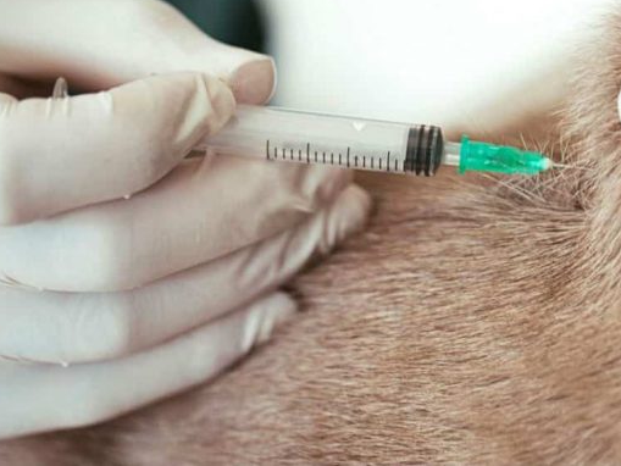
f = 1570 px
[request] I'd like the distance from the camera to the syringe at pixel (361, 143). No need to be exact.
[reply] Somewhere near 14 inches.
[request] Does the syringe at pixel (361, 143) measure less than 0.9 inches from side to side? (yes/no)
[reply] Yes
